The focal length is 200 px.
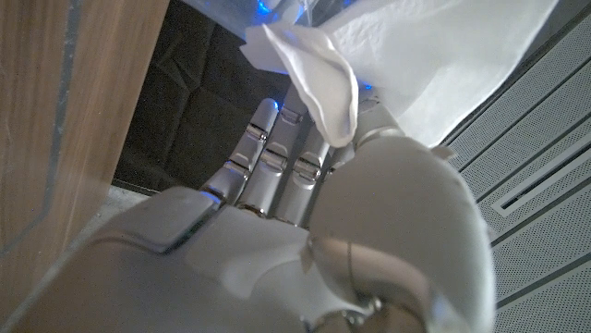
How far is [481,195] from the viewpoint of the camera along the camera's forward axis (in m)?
1.108

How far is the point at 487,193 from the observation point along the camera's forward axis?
1092 millimetres

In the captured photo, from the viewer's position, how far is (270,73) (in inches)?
20.34

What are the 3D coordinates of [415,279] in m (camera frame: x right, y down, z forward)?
(0.026, 0.022, 0.045)

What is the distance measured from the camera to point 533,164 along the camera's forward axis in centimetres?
98.6

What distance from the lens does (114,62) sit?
1.066 ft

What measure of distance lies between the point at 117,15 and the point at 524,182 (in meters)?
1.538

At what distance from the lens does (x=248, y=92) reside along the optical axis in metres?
0.537

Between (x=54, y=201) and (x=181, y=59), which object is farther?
(x=181, y=59)

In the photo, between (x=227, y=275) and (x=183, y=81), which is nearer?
(x=227, y=275)

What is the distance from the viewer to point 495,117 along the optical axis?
112.4cm

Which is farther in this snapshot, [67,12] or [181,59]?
[181,59]

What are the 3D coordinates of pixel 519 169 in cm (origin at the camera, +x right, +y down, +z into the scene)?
(109.1, -1.9, 101.7)

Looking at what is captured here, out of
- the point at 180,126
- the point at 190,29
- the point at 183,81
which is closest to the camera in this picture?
the point at 190,29

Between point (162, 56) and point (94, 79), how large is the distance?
0.691ft

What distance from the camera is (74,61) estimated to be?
0.243 m

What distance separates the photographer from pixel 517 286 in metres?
0.930

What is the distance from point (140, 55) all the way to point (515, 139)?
1565 millimetres

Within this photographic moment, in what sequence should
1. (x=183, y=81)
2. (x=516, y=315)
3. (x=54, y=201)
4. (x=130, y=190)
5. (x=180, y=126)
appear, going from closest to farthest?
(x=54, y=201), (x=183, y=81), (x=180, y=126), (x=130, y=190), (x=516, y=315)

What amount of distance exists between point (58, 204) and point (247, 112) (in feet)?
1.324

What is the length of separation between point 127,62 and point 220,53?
182mm

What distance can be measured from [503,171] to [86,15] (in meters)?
1.551

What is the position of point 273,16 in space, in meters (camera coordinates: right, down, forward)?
(-0.019, -0.109, 0.154)
